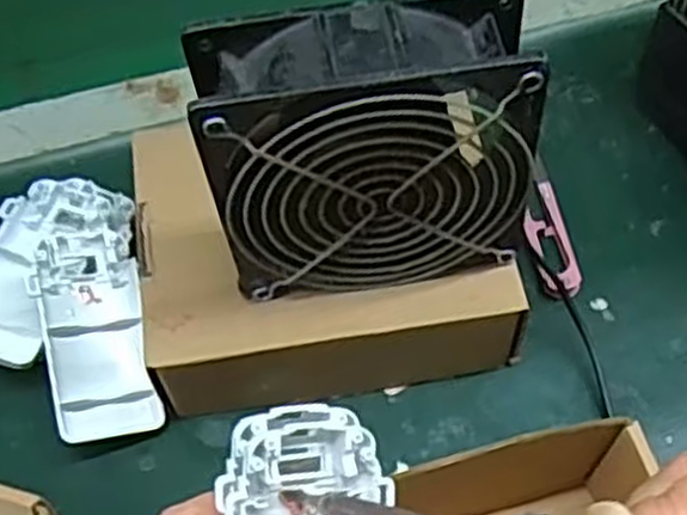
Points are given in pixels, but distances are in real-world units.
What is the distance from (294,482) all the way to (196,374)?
126 millimetres

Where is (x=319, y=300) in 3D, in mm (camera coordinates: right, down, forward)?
(-10, 19, 393)

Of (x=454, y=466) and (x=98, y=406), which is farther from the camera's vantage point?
(x=98, y=406)

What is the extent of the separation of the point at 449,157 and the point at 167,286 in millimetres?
141

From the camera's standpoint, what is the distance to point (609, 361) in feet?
1.401

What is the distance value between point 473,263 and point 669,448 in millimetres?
125

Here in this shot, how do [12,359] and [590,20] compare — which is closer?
[12,359]

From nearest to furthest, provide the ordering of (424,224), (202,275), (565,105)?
(424,224), (202,275), (565,105)

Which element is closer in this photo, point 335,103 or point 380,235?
point 335,103

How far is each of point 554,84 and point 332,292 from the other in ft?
0.707

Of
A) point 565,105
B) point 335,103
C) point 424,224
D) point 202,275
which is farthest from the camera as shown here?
point 565,105

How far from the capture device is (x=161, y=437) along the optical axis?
40.8 cm

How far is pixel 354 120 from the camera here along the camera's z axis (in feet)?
1.022

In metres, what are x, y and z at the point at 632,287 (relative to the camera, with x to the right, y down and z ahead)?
(0.145, 0.015, 0.449)

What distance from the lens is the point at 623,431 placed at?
1.098ft

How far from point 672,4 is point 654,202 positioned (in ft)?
0.328

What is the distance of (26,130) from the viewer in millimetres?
511

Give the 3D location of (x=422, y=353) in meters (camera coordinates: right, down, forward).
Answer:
(0.036, 0.043, 0.407)

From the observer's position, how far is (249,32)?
32.0cm

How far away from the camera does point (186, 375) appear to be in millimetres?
390

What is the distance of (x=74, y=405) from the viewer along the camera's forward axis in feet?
1.318

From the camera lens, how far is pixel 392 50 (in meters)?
0.304

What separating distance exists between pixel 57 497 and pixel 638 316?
28.5 centimetres
